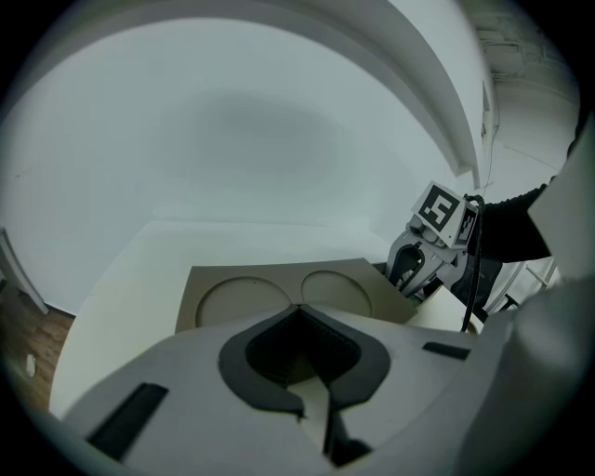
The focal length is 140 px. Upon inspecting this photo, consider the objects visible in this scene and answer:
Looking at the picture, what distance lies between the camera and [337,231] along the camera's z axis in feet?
1.611

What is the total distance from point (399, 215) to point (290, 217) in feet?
1.950

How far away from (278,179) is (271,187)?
2.7 centimetres

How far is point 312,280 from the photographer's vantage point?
156 millimetres

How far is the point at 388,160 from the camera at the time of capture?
1.486 feet

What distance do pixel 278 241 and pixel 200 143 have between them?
307 mm

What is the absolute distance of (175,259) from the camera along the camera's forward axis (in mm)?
208

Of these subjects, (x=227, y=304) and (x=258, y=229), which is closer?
(x=227, y=304)

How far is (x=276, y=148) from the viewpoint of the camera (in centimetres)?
32.6

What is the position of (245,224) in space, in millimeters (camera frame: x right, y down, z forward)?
(-144, -37, 378)

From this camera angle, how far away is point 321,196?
44.1cm

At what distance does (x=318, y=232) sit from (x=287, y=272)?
0.300 m

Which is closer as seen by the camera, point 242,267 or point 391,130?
point 242,267

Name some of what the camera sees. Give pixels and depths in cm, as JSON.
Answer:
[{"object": "lid", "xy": [279, 290], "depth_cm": 13.2}]

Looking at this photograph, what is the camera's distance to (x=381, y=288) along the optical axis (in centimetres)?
16.0

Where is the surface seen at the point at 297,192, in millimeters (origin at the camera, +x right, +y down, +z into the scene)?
(-1, -134, 407)

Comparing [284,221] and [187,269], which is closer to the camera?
[187,269]

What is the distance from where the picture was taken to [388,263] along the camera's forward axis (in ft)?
0.820
